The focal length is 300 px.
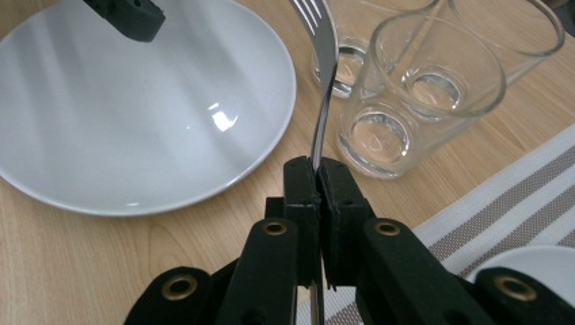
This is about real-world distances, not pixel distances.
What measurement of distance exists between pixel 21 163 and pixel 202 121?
0.343 ft

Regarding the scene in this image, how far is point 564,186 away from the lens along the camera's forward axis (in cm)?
22.8

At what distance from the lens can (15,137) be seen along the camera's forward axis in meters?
0.17

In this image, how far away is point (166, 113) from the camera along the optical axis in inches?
8.15

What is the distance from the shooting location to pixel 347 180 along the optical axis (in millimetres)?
85

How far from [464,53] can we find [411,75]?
58 mm

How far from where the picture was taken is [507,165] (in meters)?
0.23

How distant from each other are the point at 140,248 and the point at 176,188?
0.04 meters

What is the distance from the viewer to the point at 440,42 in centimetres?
18.4

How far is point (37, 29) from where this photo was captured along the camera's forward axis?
8.25 inches

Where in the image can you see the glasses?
(414, 95)

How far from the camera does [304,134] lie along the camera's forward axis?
0.726ft

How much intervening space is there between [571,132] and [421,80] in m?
0.15

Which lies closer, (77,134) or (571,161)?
(77,134)

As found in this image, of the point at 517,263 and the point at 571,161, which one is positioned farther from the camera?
the point at 571,161

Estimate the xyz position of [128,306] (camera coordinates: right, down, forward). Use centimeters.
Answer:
(-8.4, 7.7, 15.6)

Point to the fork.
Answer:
(324, 81)

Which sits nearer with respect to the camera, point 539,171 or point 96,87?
point 96,87

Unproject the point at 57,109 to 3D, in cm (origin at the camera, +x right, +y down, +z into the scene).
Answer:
(-15.2, -3.6, 19.5)
